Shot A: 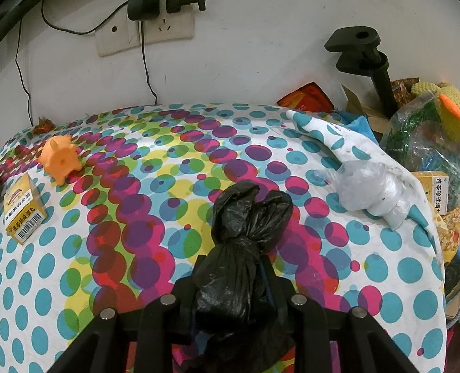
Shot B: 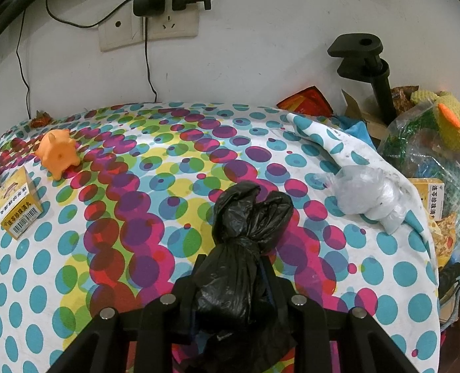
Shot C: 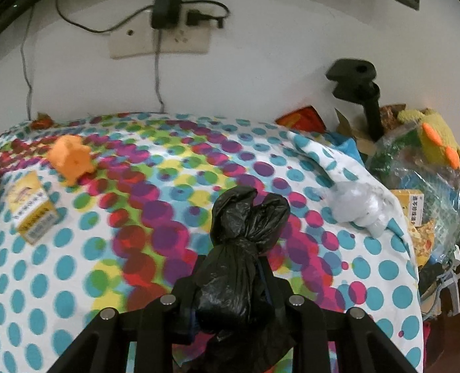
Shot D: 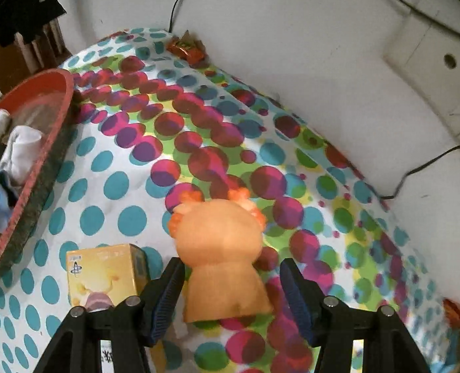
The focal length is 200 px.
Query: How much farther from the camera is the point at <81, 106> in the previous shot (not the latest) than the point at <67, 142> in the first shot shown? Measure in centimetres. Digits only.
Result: 11.7
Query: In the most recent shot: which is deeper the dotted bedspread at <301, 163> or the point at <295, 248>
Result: dotted bedspread at <301, 163>
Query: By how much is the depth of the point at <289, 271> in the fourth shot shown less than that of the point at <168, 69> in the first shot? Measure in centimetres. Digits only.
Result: 18.3
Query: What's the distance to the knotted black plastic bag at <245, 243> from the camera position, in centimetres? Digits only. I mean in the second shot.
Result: 10.5
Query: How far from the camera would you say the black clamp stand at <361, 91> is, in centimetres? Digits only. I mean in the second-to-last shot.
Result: 24.0
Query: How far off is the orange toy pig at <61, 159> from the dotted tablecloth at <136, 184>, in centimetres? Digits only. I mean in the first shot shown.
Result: 10.9
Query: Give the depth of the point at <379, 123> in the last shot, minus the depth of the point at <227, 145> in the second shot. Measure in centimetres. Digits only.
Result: -8.5
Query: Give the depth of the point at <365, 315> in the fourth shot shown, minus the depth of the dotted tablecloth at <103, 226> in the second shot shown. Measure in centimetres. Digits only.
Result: -8.1
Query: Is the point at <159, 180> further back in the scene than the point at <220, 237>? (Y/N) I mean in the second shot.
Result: Y
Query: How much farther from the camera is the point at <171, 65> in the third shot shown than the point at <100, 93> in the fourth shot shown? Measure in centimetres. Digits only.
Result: 8.4
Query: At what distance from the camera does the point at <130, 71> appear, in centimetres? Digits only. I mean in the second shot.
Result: 27.6
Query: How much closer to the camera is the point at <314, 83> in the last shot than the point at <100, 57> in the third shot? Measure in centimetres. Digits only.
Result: 8.5
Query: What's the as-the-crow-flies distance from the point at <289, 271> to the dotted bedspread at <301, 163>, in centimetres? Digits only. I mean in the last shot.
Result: 11.4
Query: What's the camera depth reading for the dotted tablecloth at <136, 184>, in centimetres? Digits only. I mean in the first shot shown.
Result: 18.2
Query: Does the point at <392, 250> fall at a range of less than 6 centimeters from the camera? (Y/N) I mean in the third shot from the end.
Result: N
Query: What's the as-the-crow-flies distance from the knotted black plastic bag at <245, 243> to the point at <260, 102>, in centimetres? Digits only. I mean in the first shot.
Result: 27.4
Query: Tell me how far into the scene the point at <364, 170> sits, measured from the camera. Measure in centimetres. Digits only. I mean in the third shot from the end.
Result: 14.6
